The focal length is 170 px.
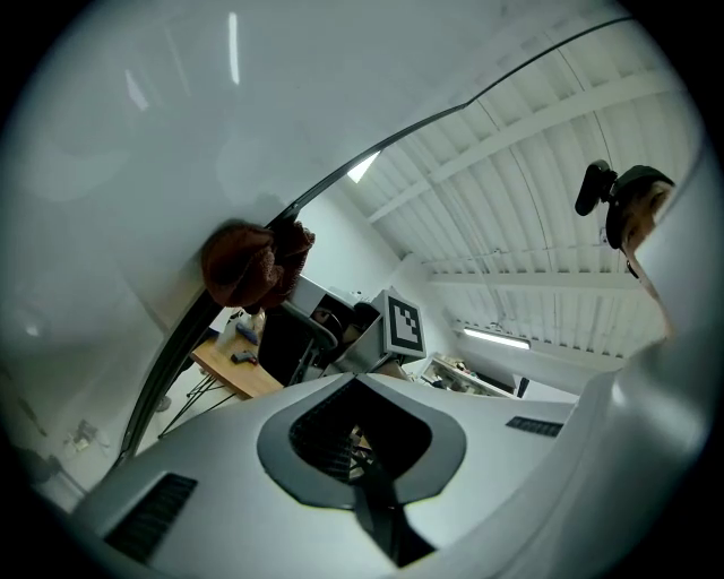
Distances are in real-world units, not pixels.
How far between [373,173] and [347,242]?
1077 mm

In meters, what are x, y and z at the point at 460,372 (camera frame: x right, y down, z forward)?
(1.976, 1.692, 2.821)

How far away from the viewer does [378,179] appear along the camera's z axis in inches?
84.38

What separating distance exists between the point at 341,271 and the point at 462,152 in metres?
2.096

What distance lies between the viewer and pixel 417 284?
296.1cm

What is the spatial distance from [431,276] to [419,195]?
1560mm

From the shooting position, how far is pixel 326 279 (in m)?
2.490

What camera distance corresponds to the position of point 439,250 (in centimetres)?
241.6

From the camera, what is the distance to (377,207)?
103.49 inches

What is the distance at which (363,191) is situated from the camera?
8.256 feet

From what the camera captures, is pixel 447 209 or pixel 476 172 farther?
pixel 447 209

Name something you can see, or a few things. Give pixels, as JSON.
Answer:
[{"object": "cloth", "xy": [253, 261]}]

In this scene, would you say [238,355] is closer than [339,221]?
Yes

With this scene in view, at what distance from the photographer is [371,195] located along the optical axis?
2480 millimetres

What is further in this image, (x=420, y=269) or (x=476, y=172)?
(x=420, y=269)

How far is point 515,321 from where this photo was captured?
2.192 metres

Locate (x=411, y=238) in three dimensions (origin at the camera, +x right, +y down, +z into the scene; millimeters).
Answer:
(852, -776, 2672)

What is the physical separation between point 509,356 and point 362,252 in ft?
11.399
